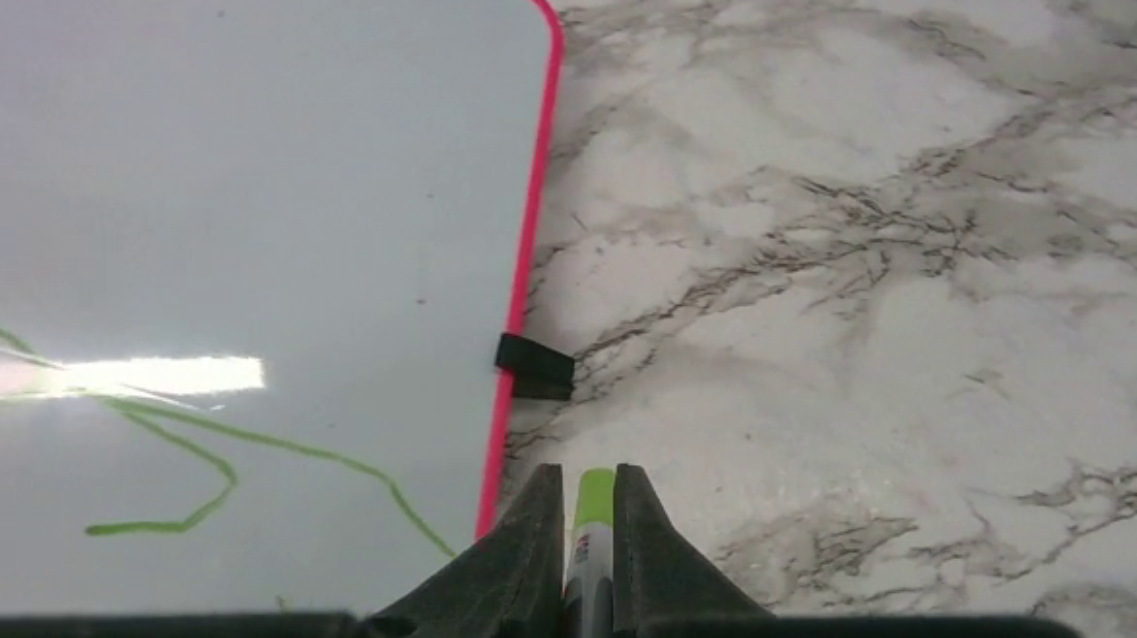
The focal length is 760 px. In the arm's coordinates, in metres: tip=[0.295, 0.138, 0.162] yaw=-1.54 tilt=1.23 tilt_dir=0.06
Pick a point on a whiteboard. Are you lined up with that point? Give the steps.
Whiteboard: pixel (274, 121)
Going straight down, the gripper lands at: (644, 575)
Gap right in the image ≈ -0.122 m
Gap up in the image ≈ 0.147 m
Image right, in the arm's axes = (cos(yaw), sin(yaw)) = (cos(-1.54), sin(-1.54)) = (0.031, -1.000)
Image up, in the arm's axes = (-sin(yaw), cos(yaw)) = (1.000, 0.031)
Move = gap right × image right + gap up × image up = -0.122 × (0.031, -1.000) + 0.147 × (1.000, 0.031) = (0.143, 0.127) m
New position = tip + move = (0.295, 0.138) + (0.143, 0.127) = (0.438, 0.265) m
Distance to move = √(0.143² + 0.127²) = 0.191 m
Lined up (within 0.02 m)? 0.191 ≥ 0.02, so no
